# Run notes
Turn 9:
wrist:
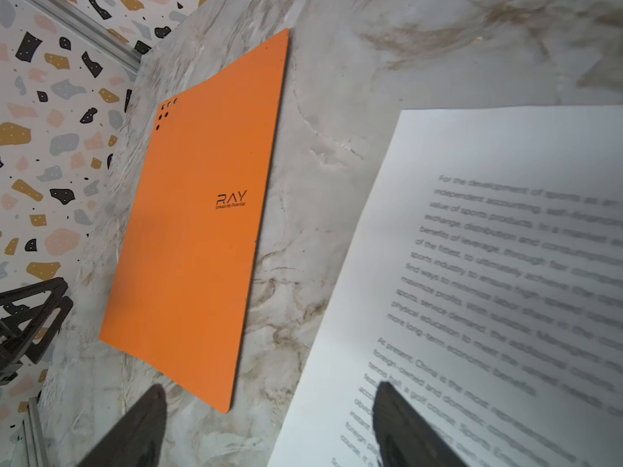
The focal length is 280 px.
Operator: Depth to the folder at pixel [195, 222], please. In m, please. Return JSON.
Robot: {"estimate_m": 0.27}
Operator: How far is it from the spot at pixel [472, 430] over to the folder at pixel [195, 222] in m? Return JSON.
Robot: {"estimate_m": 0.25}
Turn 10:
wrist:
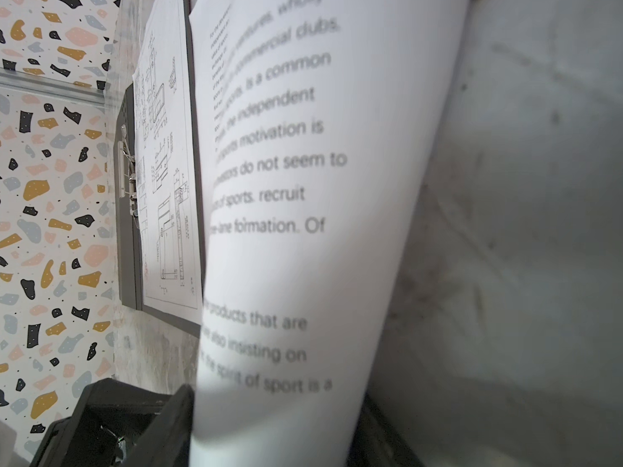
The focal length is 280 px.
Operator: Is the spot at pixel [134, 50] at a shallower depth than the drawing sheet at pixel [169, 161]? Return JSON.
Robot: {"estimate": false}
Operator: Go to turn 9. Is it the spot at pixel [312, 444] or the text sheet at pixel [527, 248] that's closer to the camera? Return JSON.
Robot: {"estimate": "text sheet at pixel [527, 248]"}
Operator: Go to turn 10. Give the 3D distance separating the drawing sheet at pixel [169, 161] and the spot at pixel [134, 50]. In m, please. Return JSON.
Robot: {"estimate_m": 0.25}
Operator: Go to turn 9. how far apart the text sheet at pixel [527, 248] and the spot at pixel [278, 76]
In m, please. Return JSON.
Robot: {"estimate_m": 0.22}
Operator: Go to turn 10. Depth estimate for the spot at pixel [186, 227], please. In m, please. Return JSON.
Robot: {"estimate_m": 0.21}
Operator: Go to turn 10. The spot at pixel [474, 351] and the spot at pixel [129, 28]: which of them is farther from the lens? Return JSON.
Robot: {"estimate": "spot at pixel [129, 28]"}
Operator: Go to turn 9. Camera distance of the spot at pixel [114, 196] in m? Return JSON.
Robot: {"estimate_m": 0.47}
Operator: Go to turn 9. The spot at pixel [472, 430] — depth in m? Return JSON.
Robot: {"estimate_m": 0.12}
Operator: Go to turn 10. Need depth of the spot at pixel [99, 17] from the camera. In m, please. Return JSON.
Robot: {"estimate_m": 0.51}
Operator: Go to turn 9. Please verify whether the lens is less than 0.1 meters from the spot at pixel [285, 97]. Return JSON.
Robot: {"estimate": false}
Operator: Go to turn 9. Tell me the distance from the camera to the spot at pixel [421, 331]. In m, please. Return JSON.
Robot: {"estimate_m": 0.14}
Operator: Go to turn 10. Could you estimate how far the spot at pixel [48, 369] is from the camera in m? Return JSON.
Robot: {"estimate_m": 0.61}
